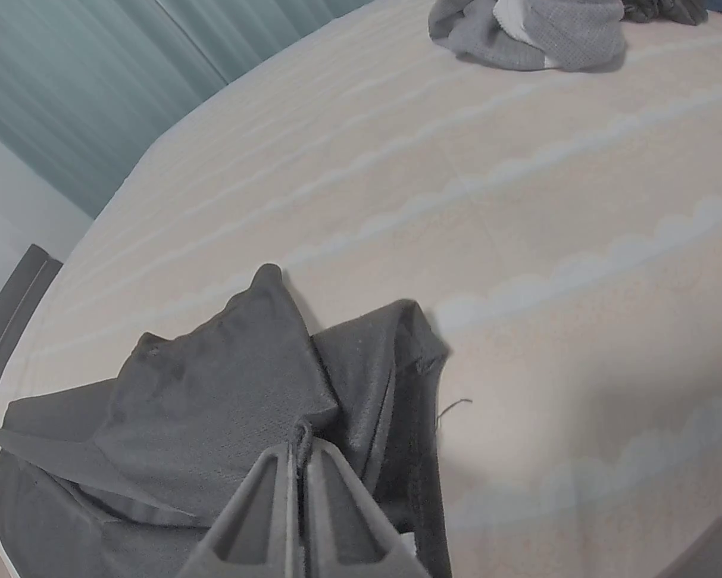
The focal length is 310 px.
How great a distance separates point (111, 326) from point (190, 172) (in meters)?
0.312

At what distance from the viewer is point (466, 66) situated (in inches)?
10.20

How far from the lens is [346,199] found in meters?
0.219

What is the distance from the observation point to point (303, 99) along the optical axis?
406 millimetres

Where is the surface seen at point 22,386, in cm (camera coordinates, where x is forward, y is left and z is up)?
(34.5, 62.3, -19.4)

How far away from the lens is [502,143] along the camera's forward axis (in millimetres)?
185

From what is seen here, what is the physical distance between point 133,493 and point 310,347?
14.5 centimetres

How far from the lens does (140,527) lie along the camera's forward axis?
0.116 metres

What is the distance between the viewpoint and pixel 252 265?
22.2 centimetres

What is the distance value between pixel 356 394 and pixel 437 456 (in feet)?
0.130

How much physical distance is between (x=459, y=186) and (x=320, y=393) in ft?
0.463

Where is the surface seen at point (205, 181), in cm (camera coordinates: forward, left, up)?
(39.3, 22.0, 15.7)

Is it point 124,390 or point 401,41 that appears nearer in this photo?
point 124,390

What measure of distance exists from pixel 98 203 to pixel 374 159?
2532 mm

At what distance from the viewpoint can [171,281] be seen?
10.47 inches

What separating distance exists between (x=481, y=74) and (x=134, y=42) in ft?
5.651

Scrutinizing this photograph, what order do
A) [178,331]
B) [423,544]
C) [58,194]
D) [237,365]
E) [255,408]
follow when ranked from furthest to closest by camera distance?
1. [58,194]
2. [178,331]
3. [237,365]
4. [255,408]
5. [423,544]

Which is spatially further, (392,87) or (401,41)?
(401,41)

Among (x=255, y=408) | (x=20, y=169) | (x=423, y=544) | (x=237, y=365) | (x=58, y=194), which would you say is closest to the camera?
(x=423, y=544)

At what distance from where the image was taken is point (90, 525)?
0.123m

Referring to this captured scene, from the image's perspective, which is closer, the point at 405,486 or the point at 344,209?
the point at 405,486

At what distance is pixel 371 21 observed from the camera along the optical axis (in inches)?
22.73

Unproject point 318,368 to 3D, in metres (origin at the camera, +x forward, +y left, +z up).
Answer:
(0.125, 0.017, -0.033)
